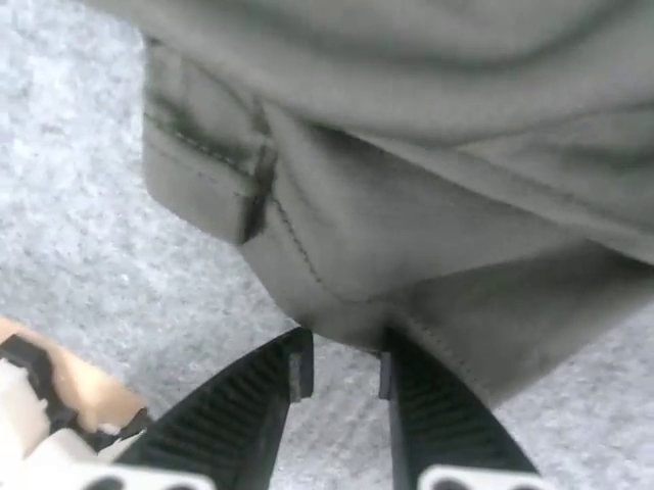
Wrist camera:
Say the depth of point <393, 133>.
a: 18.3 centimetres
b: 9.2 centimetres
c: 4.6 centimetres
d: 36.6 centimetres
b
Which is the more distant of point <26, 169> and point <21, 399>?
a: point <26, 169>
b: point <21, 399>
b
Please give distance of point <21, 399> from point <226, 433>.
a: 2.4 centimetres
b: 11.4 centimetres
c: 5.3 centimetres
b
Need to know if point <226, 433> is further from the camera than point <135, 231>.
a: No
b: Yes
a
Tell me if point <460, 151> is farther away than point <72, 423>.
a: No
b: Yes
a
